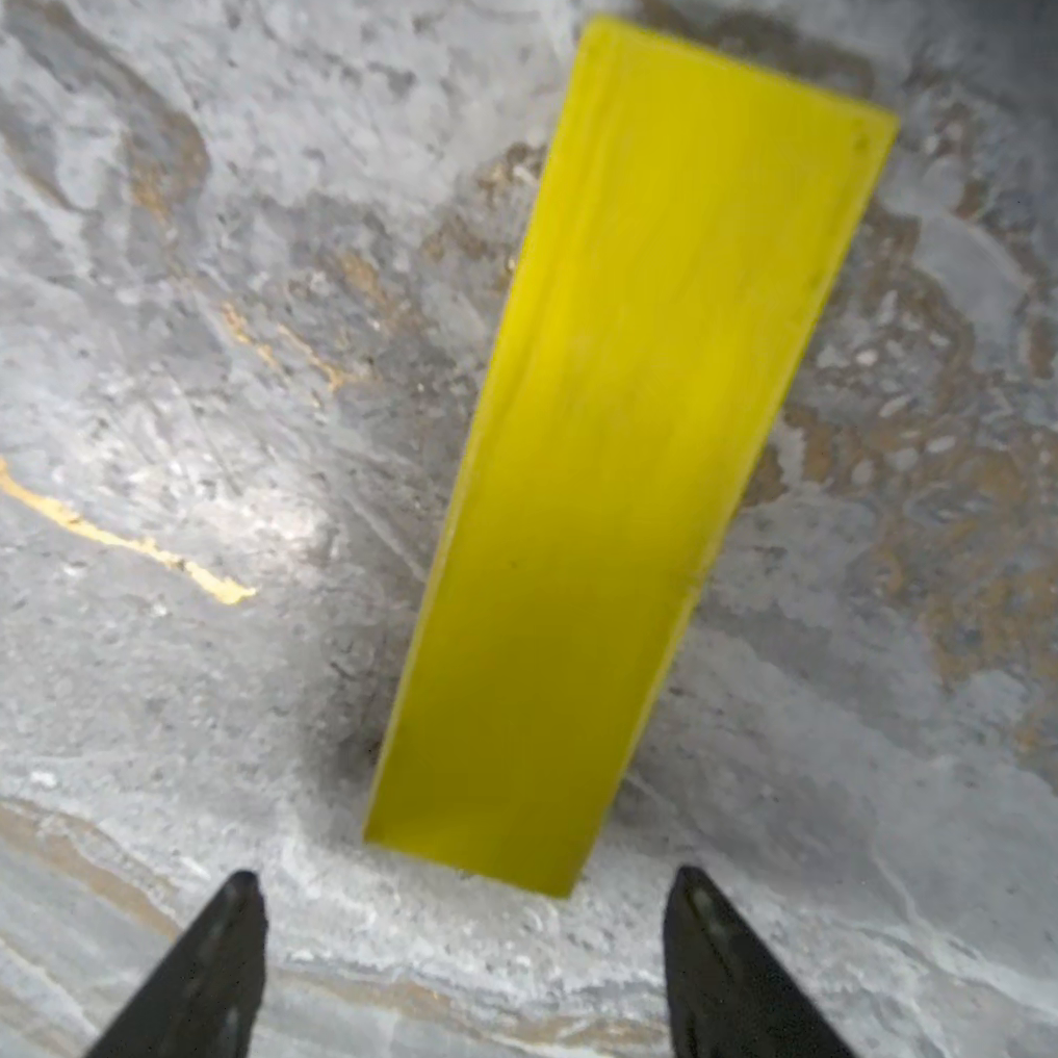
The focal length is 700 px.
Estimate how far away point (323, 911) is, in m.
0.115
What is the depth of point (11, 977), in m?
0.125
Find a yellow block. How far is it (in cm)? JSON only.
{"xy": [713, 170], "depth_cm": 6.4}
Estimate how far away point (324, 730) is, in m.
0.104
